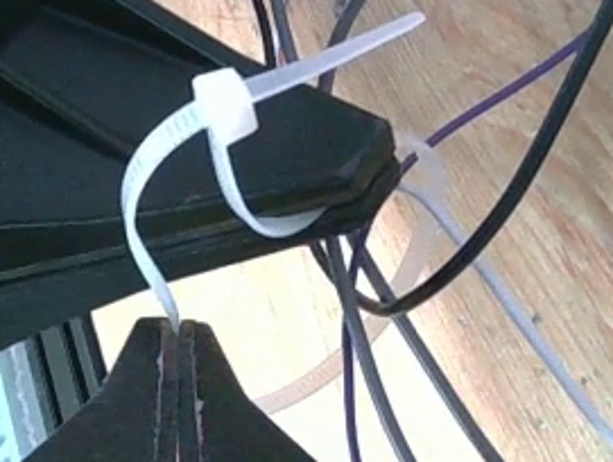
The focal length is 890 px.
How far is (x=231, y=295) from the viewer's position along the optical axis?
0.912ft

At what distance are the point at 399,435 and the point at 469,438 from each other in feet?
0.07

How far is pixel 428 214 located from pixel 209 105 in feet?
0.31

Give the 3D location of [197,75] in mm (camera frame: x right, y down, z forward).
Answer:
(-18, -25, 143)

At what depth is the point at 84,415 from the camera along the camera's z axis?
98 mm

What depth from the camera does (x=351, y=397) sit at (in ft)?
0.78

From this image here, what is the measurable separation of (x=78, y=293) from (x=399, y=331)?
10.1 cm

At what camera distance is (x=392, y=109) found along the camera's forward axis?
22.4cm

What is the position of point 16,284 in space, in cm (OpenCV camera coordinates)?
(-4.7, 0.9, 14.1)

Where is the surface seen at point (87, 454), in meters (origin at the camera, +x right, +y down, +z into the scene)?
(-0.022, 0.022, 0.085)

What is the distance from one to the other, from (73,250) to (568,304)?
104mm

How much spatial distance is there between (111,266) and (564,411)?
0.10 m

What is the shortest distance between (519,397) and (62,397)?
228 millimetres

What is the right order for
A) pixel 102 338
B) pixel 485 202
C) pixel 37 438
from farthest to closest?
pixel 37 438
pixel 102 338
pixel 485 202

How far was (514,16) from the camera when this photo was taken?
7.71 inches

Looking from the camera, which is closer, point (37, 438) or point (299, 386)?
point (299, 386)

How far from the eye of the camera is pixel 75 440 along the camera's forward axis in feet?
0.29

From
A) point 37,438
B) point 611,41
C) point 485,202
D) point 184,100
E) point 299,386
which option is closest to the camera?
point 184,100

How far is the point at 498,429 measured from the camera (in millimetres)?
202

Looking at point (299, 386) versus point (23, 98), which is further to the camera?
point (299, 386)

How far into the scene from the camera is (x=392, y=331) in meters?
0.23

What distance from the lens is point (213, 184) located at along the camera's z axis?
131 mm

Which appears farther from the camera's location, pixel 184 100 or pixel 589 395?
pixel 589 395
